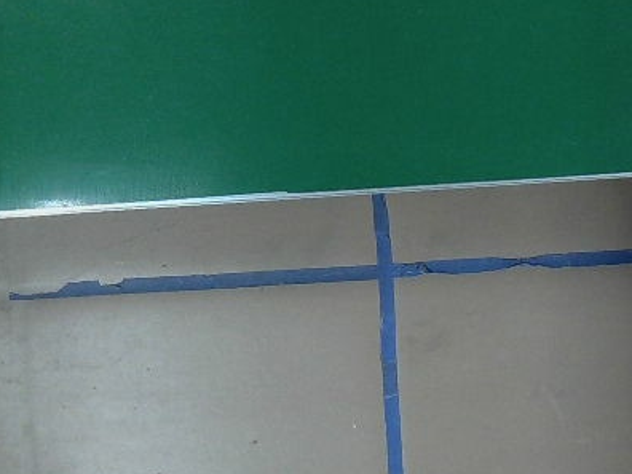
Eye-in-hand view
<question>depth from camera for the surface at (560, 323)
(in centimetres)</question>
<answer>49.2</answer>
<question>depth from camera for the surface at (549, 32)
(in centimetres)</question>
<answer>42.6</answer>
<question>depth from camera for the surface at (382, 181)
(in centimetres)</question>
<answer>42.7</answer>
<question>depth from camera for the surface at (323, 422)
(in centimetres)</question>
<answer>50.0</answer>
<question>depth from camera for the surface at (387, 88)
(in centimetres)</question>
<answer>43.1</answer>
